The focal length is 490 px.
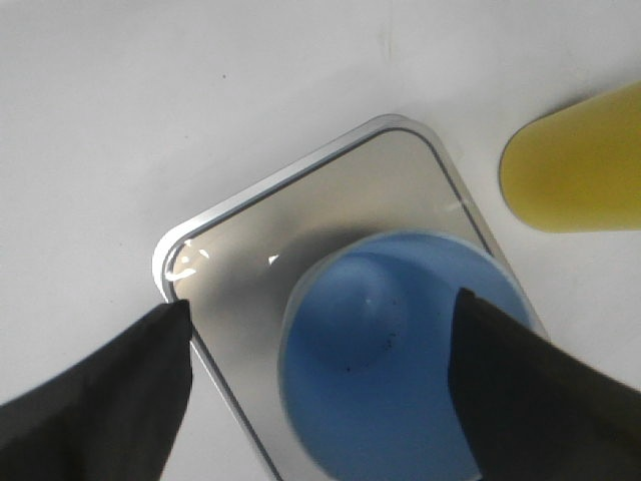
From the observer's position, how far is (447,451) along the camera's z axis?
0.147 m

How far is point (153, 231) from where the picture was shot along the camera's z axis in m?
0.238

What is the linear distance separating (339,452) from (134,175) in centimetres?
15.9

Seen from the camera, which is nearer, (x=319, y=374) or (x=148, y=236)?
(x=319, y=374)

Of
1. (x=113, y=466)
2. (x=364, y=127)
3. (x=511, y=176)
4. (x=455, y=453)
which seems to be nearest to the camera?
(x=113, y=466)

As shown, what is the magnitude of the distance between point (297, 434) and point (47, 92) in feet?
0.641

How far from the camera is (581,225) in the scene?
0.227 m

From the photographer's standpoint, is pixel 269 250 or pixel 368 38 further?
pixel 368 38

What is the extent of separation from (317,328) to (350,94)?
0.395ft

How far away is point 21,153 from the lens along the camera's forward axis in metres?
0.229

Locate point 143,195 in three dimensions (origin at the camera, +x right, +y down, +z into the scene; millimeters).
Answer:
(-86, -11, 237)

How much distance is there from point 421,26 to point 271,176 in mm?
119

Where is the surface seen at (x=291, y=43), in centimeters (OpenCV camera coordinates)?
(-1.5, -8.9, 25.1)

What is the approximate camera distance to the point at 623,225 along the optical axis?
0.201m

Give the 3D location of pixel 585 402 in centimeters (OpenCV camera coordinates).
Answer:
(3.8, 2.6, 7.1)

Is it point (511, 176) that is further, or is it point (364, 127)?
point (511, 176)

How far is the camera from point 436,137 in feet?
0.729

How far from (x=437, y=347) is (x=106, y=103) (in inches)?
7.31

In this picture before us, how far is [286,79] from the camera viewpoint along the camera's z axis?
0.818 ft

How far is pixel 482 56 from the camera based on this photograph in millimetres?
265

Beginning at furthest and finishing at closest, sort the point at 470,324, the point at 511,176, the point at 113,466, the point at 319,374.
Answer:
the point at 511,176, the point at 319,374, the point at 470,324, the point at 113,466

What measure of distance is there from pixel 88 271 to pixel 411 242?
6.29 inches

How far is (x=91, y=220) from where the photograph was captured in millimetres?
233
